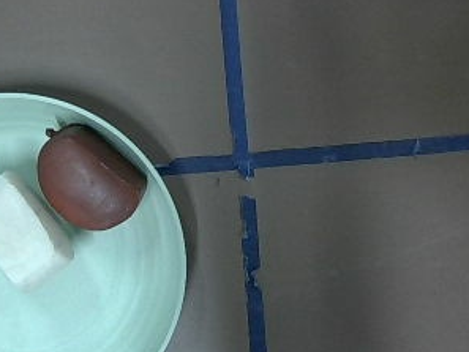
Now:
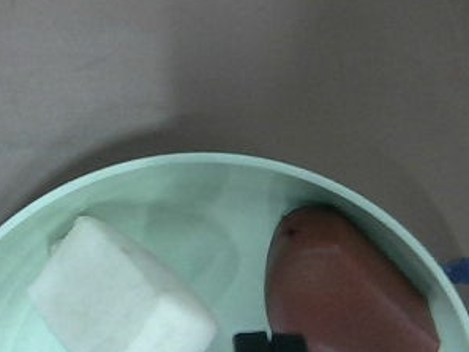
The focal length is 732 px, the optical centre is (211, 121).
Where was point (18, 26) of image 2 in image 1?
out of view
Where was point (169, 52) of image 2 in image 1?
out of view
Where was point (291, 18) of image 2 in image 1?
[56, 19]
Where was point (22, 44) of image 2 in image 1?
out of view
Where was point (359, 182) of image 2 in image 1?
[107, 114]
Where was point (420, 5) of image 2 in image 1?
[131, 6]
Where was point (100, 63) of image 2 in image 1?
out of view
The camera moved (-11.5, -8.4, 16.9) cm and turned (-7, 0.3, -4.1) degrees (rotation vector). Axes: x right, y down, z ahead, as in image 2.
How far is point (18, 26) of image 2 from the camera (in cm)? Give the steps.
Match in image 1: out of view, so can't triangulate
Depth by eye ≈ 25.1 cm
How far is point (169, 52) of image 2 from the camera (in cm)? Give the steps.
Match in image 1: out of view, so can't triangulate
Depth by eye ≈ 25.4 cm
